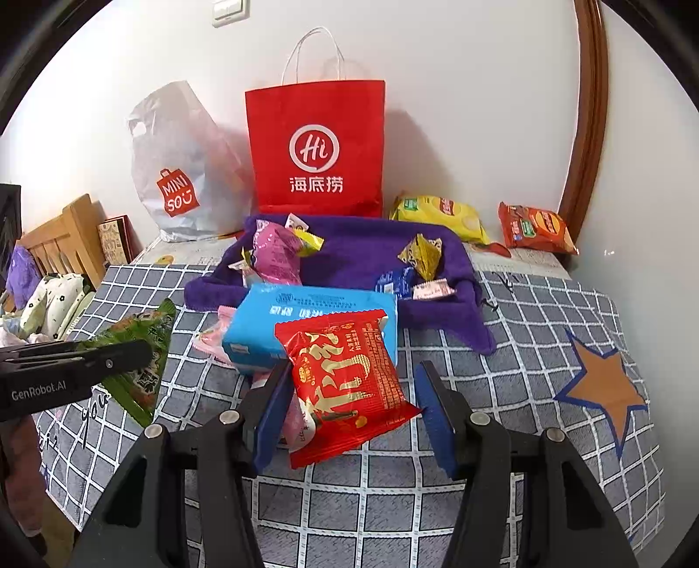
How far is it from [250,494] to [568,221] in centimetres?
77.6

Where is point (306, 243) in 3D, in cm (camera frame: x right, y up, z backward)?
(-6.2, 6.7, -32.7)

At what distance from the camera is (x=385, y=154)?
1.626 feet

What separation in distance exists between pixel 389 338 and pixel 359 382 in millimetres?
127

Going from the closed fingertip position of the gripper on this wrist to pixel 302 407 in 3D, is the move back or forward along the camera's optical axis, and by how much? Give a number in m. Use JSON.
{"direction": "back", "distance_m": 0.035}

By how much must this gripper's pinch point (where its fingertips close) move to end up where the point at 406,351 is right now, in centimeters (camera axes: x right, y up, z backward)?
(5.4, -2.1, -15.2)

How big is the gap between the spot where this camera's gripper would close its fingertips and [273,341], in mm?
114

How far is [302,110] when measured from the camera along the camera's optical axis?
13.51 inches

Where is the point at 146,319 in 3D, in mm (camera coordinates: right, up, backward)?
(-144, -15, -144)

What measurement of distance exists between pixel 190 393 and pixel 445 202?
1.719 ft

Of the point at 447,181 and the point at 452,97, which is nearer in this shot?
the point at 452,97

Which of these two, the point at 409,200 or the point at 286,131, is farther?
the point at 409,200

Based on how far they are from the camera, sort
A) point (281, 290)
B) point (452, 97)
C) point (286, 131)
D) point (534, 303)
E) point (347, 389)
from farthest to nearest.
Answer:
point (452, 97), point (286, 131), point (534, 303), point (281, 290), point (347, 389)

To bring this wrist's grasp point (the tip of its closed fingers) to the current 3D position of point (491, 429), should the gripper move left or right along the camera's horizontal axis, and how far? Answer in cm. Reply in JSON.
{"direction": "right", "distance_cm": 4.0}

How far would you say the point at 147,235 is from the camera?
0.649 meters

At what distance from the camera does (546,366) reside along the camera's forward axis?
252 mm

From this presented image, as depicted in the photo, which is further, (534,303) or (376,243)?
(376,243)

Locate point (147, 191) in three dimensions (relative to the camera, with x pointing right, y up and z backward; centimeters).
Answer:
(-42.9, 21.8, -39.7)

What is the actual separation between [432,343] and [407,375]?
0.051m

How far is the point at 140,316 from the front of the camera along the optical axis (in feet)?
0.476

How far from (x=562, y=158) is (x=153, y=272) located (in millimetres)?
889

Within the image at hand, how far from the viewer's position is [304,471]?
0.179 m

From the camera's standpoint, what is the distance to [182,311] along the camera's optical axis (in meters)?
0.319

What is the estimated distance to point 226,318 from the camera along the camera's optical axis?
0.287m

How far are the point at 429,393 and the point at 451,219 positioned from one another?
17.09 inches

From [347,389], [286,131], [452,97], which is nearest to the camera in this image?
[347,389]

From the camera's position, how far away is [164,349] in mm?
148
